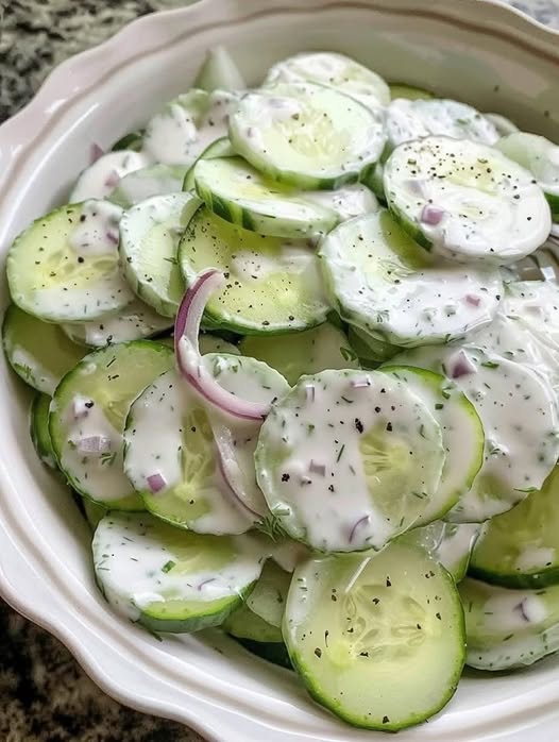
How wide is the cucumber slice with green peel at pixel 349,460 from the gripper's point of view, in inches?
Around 1.7 in
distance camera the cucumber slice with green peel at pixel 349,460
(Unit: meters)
Around 0.360 m
